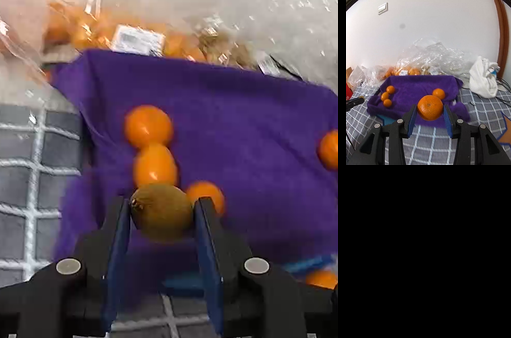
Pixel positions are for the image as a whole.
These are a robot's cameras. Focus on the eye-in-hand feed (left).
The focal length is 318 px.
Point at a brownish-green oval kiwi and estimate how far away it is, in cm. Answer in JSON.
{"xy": [162, 212], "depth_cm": 11.3}
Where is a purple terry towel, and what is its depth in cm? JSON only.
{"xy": [247, 123], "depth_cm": 33.6}
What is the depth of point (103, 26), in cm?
36.4
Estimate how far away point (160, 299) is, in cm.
17.7
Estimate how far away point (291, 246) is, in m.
0.20
